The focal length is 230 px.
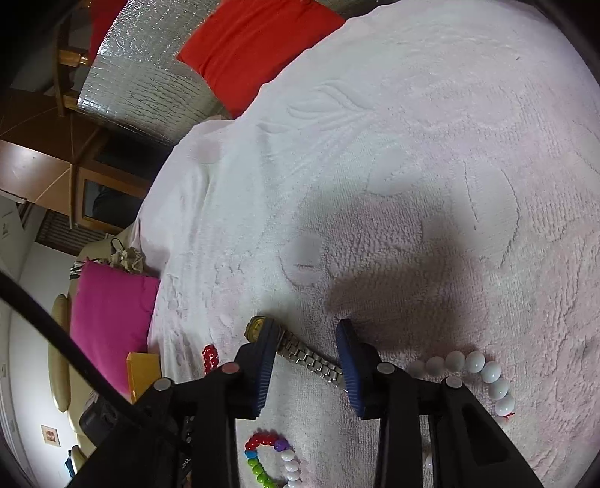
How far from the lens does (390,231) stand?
11.5cm

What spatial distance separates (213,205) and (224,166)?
80mm

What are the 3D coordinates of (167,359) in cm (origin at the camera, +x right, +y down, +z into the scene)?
(-22.5, 15.6, 31.0)

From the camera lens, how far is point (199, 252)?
0.30 m

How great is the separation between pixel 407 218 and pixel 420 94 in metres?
0.10

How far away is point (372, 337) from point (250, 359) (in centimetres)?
6.0

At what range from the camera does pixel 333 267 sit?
13.4cm

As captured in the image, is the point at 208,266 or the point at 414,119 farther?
the point at 208,266

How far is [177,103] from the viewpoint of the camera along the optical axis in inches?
23.81

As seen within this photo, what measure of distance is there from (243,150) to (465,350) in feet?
1.11

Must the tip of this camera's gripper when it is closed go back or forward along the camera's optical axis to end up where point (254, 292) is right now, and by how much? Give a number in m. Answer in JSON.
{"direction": "forward", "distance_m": 0.052}

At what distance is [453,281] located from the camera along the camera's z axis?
3.49 inches

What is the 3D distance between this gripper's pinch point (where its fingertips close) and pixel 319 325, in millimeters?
9

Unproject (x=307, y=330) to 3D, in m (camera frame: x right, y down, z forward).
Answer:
(0.002, 0.040, 0.138)

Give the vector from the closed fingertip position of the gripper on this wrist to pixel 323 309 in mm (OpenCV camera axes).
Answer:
(11, -11, 4)

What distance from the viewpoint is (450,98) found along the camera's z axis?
0.328 ft

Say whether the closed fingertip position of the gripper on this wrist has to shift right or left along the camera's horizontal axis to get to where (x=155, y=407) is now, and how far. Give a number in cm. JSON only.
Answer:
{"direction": "left", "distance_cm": 5.0}

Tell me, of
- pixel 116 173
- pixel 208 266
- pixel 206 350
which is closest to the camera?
pixel 206 350

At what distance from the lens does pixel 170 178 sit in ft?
1.45

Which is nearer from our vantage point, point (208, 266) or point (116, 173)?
point (208, 266)

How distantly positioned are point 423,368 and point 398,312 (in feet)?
0.10

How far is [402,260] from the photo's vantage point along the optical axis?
0.352 feet

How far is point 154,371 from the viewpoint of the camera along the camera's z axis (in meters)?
0.34

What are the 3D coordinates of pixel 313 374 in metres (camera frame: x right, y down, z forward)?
(0.006, 0.066, 0.128)

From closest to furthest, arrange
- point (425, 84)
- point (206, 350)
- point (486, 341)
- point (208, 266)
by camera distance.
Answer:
point (486, 341)
point (425, 84)
point (206, 350)
point (208, 266)

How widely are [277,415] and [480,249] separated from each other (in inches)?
6.39

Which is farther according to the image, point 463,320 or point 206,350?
point 206,350
